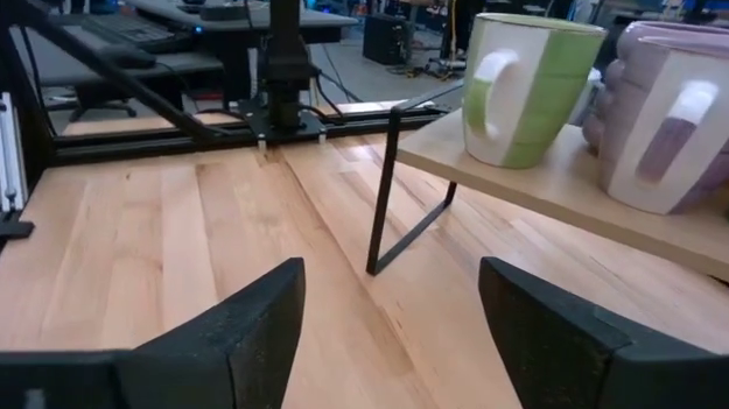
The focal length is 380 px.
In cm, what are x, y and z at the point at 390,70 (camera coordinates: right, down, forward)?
(30.7, -161.2, 455.2)

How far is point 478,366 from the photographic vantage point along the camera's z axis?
0.316 m

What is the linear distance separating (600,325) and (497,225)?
45.3cm

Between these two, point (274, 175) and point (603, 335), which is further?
point (274, 175)

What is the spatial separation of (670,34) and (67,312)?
53.6cm

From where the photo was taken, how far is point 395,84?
397.9 cm

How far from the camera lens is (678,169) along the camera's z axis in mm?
232

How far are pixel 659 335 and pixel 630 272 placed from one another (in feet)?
1.502

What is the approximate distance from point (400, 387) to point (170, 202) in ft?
1.215

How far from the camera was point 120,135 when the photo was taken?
1.979 ft

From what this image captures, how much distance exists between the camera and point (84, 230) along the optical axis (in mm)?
424

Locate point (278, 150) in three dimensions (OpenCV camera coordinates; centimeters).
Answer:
(-14.7, -9.1, 64.4)

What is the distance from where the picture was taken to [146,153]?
22.94 inches

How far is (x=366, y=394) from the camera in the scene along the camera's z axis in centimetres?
28.7

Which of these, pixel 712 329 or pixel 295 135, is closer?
pixel 712 329

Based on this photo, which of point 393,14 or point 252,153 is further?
point 393,14

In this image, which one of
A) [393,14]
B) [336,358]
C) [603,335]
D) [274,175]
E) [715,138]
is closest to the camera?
[603,335]

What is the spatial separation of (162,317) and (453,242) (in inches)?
12.52

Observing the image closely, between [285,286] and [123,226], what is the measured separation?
43.9cm

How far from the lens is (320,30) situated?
3.474 ft

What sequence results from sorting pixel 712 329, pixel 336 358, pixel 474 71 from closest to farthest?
1. pixel 474 71
2. pixel 336 358
3. pixel 712 329

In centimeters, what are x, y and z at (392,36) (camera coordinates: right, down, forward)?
(35.2, -212.3, 478.1)

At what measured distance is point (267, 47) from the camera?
0.567 metres
